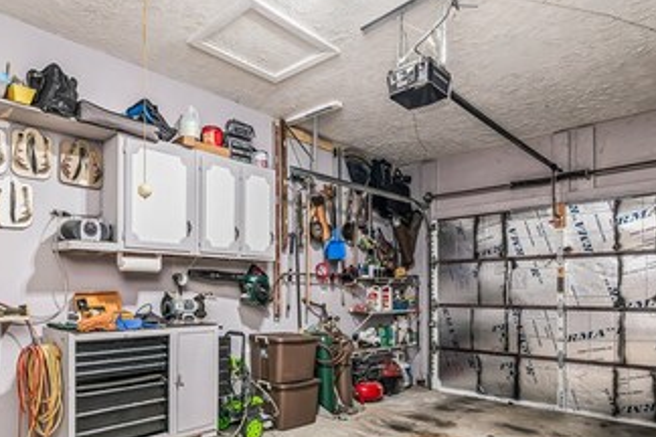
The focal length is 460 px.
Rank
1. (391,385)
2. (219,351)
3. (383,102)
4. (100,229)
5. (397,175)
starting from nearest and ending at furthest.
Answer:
(100,229) → (219,351) → (383,102) → (391,385) → (397,175)

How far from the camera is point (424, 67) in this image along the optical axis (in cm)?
292

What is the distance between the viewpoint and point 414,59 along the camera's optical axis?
2965mm

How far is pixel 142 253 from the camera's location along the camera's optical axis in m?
3.26

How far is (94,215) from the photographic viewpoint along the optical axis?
3.33m

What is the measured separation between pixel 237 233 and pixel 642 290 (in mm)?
4220

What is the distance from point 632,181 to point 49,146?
5569 mm

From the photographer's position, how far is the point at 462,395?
593cm

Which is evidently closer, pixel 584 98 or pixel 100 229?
pixel 100 229

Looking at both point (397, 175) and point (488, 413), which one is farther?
point (397, 175)

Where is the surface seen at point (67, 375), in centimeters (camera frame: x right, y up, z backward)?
(-164, -98, -255)

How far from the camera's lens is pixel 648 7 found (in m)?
3.42

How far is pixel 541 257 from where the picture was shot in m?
5.73

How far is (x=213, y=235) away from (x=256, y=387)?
148cm

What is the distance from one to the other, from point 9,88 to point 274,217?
243cm

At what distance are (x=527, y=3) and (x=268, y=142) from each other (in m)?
2.60

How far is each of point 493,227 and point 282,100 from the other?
3.19 meters

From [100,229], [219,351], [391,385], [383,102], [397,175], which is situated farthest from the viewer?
[397,175]

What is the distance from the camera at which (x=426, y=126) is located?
17.9 feet

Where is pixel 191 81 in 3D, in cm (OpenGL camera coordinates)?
(-128, 119, -417)

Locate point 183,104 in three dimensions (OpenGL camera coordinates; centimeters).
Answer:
(-135, 100, -416)

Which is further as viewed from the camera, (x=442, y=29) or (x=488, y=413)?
(x=488, y=413)

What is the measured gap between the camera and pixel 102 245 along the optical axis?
298cm
